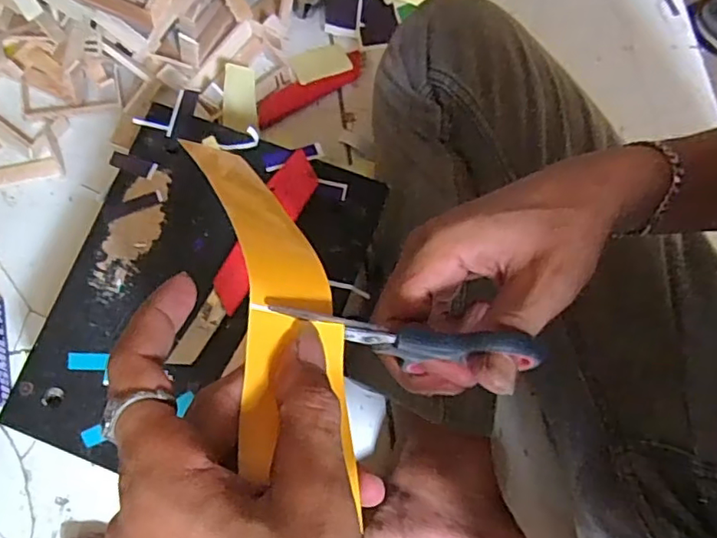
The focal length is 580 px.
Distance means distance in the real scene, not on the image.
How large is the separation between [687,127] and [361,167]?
1.125ft

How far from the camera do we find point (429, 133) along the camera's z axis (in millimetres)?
525

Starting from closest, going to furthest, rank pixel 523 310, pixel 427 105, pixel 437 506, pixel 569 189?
pixel 523 310 → pixel 569 189 → pixel 437 506 → pixel 427 105

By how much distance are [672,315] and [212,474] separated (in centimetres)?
40.7

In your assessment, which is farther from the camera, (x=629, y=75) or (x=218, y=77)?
(x=629, y=75)

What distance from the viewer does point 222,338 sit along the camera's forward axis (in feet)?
1.335

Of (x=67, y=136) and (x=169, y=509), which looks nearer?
(x=169, y=509)

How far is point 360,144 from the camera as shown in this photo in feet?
2.053

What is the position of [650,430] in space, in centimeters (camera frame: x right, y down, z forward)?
(19.4, 11.3, 42.9)

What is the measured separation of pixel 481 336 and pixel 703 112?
1.883ft

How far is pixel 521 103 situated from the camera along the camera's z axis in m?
0.512

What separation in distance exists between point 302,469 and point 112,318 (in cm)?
28.7

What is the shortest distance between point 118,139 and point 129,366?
0.462m

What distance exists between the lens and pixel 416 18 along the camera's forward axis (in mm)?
522

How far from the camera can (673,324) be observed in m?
0.461

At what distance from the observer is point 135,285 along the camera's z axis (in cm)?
40.9

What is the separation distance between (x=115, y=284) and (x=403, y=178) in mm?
267

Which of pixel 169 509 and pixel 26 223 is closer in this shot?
pixel 169 509

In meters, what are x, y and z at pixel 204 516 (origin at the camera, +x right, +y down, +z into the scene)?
(-0.040, 0.064, 0.139)

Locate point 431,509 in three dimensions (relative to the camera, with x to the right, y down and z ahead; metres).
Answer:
(0.056, 0.196, 0.469)

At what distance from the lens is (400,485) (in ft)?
1.587

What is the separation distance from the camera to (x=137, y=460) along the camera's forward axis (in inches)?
5.75

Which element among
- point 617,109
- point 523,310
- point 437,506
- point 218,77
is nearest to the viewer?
point 523,310
